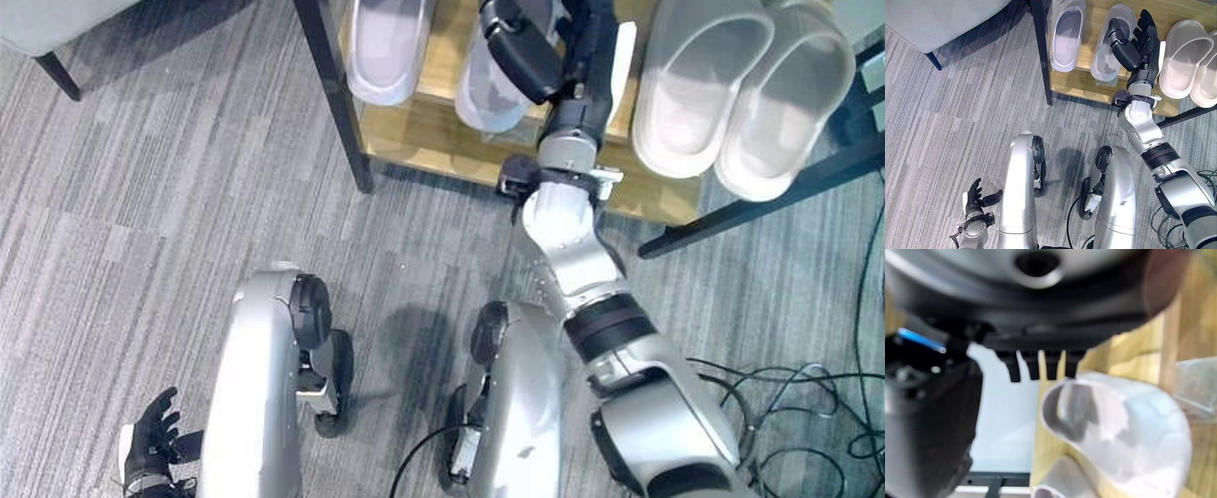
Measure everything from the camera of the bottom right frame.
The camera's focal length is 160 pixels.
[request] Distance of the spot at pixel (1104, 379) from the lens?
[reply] Somewhere near 0.141 m.
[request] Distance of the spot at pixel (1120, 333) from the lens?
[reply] Somewhere near 0.062 m.
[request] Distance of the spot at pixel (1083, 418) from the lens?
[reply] Somewhere near 0.180 m.
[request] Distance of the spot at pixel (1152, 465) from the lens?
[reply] Somewhere near 0.105 m.
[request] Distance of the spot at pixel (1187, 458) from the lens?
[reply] Somewhere near 0.091 m.
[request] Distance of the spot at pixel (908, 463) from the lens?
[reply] Somewhere near 0.065 m.
